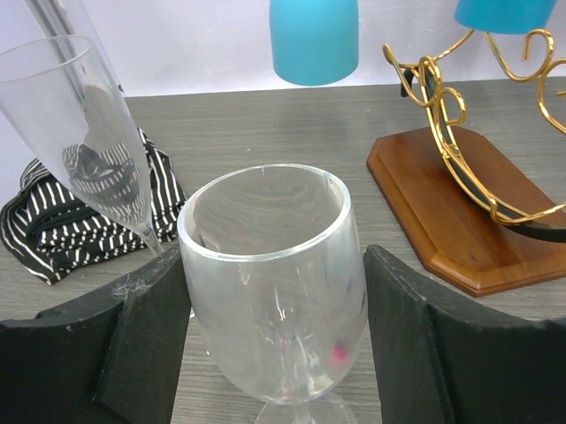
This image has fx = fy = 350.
distance gripper fingertips→the striped cloth at x=56, y=234?
A: 14cm
B: 28cm
B
